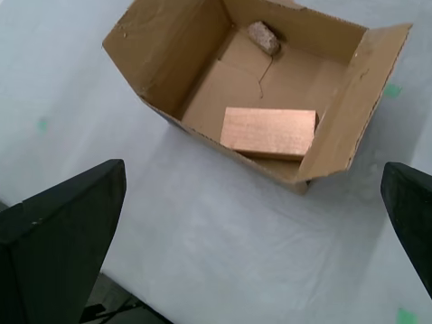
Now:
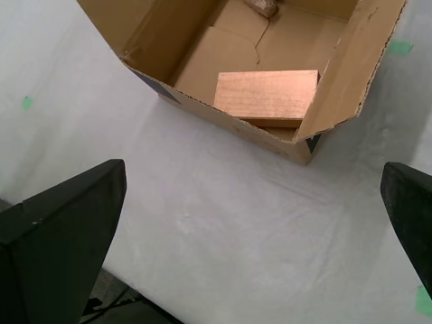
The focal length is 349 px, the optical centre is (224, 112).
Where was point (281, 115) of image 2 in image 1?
[282, 150]
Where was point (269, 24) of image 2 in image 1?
[272, 61]
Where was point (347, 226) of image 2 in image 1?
[338, 251]
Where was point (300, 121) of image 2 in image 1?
[299, 159]
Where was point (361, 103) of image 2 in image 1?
[350, 158]
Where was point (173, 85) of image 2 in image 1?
[182, 117]
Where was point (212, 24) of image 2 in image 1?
[220, 58]
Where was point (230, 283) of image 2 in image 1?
[233, 300]
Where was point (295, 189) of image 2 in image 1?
[292, 217]
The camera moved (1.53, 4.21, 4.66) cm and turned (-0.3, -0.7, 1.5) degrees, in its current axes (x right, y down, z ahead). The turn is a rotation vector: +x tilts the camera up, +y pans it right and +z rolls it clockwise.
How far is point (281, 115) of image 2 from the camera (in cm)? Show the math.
Match in image 1: (282, 150)
Lens distortion: small
Corrected for the turn = (282, 150) rotated by (0.3, 0.7, -1.5) degrees = (287, 147)
Shift in y = 147 - 115 = 32 px
Pixels from centre = 147 - 112 = 35 px
Depth = (focal length * move down - pixels from centre * move ahead) / shift = (349 * 4.21 - 35 * 4.66) / 32 = (1469.29 - 163.1) / 32 = 1306.19 / 32 = 40.8 cm
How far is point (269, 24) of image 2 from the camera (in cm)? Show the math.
Match in image 1: (272, 61)
Lens distortion: small
Corrected for the turn = (272, 61) rotated by (0.3, 0.7, -1.5) degrees = (275, 58)
Shift in y = 58 - 24 = 34 px
Pixels from centre = 58 - 112 = -54 px
Depth = (focal length * move down - pixels from centre * move ahead) / shift = (349 * 4.21 - (-54) * 4.66) / 34 = (1469.29 - (-251.64)) / 34 = 1720.93 / 34 = 50.6 cm
